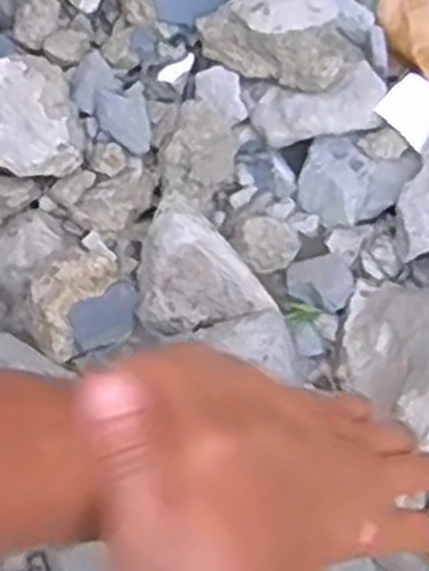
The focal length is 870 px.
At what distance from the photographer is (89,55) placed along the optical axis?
0.728 m

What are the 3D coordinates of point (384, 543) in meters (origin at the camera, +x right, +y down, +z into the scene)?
(0.076, 0.117, 0.404)

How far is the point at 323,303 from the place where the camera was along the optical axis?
69.3 centimetres

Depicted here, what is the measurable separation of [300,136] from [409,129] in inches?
3.54

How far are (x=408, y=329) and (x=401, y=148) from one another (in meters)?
0.165

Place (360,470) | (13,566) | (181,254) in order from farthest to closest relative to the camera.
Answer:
(181,254)
(13,566)
(360,470)

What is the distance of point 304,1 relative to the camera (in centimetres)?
71.5

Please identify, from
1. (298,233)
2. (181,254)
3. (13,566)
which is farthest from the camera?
(298,233)

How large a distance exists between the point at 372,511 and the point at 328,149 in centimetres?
39.7

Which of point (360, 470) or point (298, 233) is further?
point (298, 233)

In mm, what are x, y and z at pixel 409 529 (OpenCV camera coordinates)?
(90, 113, 416)

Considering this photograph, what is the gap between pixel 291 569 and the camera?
1.013 ft

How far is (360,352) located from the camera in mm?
670

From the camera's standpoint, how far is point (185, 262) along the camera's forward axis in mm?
664

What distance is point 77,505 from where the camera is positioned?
0.964 feet

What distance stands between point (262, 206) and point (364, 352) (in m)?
0.155

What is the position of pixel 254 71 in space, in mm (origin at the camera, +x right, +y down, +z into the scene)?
(33, -181, 735)

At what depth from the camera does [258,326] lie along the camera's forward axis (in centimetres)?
62.1

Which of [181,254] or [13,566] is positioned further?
[181,254]

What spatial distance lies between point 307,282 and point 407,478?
0.279 metres

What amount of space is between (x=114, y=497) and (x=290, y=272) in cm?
43.6

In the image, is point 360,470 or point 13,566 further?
point 13,566

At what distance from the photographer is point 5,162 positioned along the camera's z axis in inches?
26.24
